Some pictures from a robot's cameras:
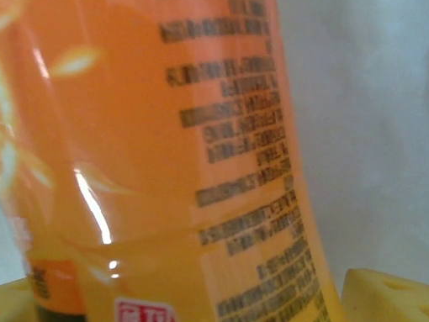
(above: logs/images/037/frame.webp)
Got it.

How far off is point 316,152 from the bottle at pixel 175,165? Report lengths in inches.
2.2 inches
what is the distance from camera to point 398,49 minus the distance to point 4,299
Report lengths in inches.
0.8 inches
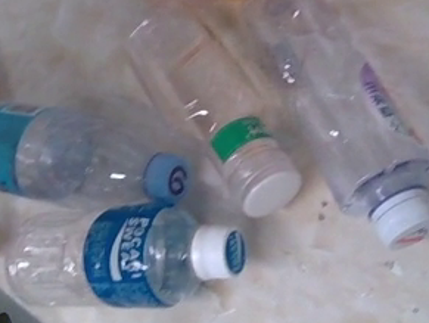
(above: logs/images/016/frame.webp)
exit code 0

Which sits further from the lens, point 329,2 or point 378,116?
point 329,2
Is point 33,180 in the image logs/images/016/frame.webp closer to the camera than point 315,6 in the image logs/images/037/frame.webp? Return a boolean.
false
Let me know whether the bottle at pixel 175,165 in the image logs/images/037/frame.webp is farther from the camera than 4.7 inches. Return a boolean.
false
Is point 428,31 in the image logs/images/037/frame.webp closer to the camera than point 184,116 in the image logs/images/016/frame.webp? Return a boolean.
true
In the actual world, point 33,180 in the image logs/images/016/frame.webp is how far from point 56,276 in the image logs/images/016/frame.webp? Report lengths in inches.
2.9 inches
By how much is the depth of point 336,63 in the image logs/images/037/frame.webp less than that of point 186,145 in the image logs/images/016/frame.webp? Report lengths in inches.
12.9 inches
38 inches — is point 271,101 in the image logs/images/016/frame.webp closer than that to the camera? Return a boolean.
true
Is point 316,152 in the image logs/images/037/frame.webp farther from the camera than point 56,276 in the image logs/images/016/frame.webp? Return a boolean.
false
